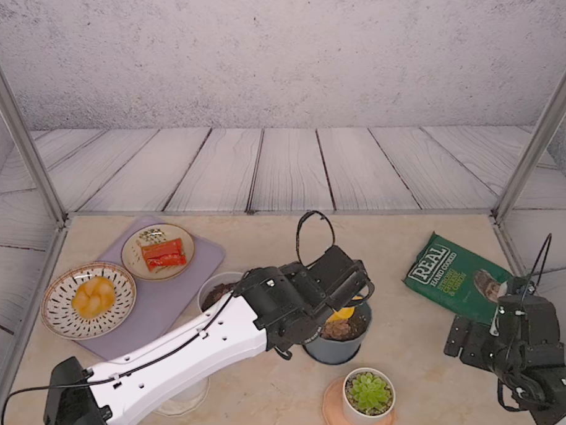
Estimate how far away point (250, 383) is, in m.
0.932
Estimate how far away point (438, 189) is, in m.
1.218
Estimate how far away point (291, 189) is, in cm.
121.4
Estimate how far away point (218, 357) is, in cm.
48.1
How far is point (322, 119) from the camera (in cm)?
106.2
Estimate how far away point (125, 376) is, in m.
0.451
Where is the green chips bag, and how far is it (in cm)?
(460, 280), 105.1 cm
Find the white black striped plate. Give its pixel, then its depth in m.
(60, 316), 1.020 m
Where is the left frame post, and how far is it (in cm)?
(44, 181), 116.4 cm
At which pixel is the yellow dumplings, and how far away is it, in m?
(93, 297), 1.021 m
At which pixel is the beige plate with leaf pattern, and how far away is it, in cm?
(135, 264), 111.7 cm
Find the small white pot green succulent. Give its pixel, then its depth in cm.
(368, 393), 79.9 cm
